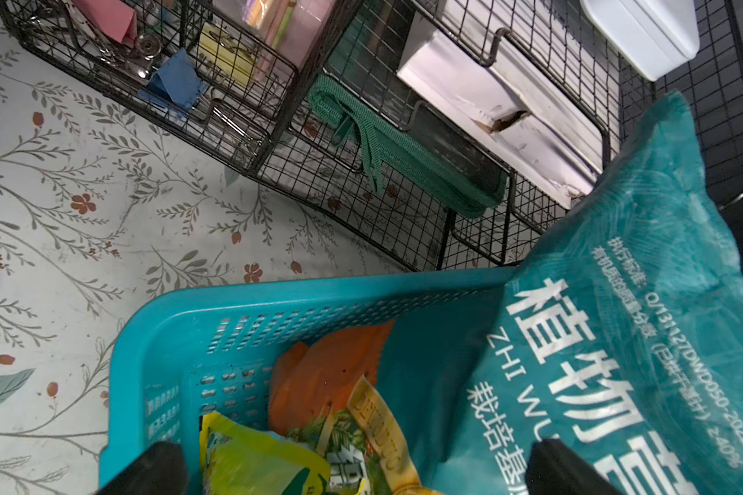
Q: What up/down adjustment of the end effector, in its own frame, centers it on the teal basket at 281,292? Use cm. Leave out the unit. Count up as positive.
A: -2.5
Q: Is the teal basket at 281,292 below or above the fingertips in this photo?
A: Above.
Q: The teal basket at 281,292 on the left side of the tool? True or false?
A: True.
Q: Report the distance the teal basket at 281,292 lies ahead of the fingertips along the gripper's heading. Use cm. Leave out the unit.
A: 11.2
